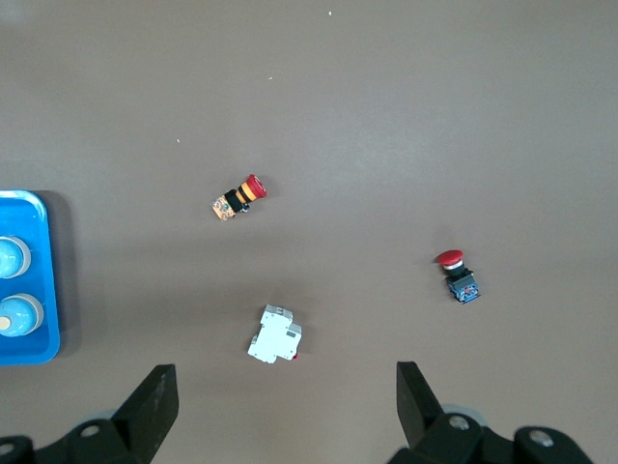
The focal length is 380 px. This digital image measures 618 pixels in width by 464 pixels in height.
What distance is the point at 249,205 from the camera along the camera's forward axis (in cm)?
57.3

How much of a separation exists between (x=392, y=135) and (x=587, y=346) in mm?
475

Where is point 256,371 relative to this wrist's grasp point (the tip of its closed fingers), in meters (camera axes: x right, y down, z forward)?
(-0.078, 0.165, 0.443)

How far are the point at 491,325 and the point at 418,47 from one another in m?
0.45

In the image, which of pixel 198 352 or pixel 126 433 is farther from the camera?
pixel 198 352

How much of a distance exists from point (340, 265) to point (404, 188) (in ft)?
0.51

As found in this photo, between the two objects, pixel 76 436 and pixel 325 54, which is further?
pixel 325 54

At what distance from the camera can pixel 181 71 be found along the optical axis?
0.55 meters

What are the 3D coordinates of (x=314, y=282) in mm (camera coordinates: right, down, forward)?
(5, 78, 591)

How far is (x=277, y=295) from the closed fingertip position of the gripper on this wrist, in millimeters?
432

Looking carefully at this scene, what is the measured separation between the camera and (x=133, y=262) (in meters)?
0.58

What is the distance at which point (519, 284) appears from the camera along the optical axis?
597 mm

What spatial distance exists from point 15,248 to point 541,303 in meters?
0.82

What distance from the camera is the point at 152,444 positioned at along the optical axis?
0.12 meters

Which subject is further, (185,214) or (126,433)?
(185,214)

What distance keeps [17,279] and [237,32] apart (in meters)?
0.51

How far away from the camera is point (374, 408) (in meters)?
0.62

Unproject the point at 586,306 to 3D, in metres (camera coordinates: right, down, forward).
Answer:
(0.449, 0.120, 0.603)

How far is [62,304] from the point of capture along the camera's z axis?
1.927 ft

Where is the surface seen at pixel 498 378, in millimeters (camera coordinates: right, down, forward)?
(312, 241, 616)

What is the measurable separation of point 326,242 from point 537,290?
35.0 cm

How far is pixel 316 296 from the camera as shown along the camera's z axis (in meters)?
0.59

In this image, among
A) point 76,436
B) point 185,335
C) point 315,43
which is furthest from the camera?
point 185,335

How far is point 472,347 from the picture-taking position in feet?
2.00

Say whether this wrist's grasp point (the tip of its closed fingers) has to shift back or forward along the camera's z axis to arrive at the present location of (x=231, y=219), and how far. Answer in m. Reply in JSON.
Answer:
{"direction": "forward", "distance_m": 0.412}

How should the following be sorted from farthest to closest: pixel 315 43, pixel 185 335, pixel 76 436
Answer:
pixel 185 335 → pixel 315 43 → pixel 76 436

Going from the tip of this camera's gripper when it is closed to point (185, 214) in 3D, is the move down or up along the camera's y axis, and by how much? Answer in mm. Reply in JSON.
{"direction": "up", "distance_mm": 90}
